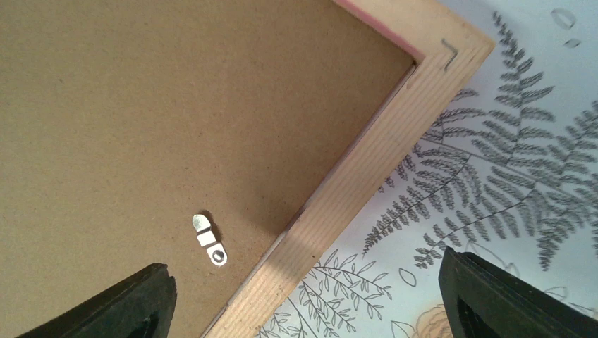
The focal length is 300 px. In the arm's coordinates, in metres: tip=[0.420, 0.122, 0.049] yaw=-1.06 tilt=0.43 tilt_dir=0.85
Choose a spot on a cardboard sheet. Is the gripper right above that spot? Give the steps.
Cardboard sheet: pixel (187, 105)
Spot straight below the gripper: (315, 256)
Error right in the picture ≈ -0.054 m
Error up in the picture ≈ 0.061 m
Picture right, in the arm's axes = (cos(yaw), sin(yaw)) = (cos(-1.06), sin(-1.06)) = (0.489, -0.872)
Picture up, in the arm's axes = (-sin(yaw), cos(yaw)) = (0.872, 0.489)
Move = error right × picture right + error up × picture up = -0.054 × (0.489, -0.872) + 0.061 × (0.872, 0.489) = (0.027, 0.077) m
Goal = tip + move = (0.420, 0.122) + (0.027, 0.077) = (0.447, 0.199) m
Distance to move = √(0.027² + 0.077²) = 0.082 m
Lined up (within 0.02 m)? 0.082 ≥ 0.02, so no
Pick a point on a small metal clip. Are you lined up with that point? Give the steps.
Small metal clip: pixel (202, 224)
Spot straight below the gripper: (315, 256)
Error right in the picture ≈ -0.051 m
Error up in the picture ≈ 0.009 m
Picture right, in the arm's axes = (cos(yaw), sin(yaw)) = (cos(-1.06), sin(-1.06)) = (0.489, -0.872)
Picture up, in the arm's axes = (-sin(yaw), cos(yaw)) = (0.872, 0.489)
Move = error right × picture right + error up × picture up = -0.051 × (0.489, -0.872) + 0.009 × (0.872, 0.489) = (-0.017, 0.049) m
Goal = tip + move = (0.420, 0.122) + (-0.017, 0.049) = (0.403, 0.171) m
Distance to move = √((-0.017)² + 0.049²) = 0.052 m
Lined up (within 0.02 m)? 0.052 ≥ 0.02, so no
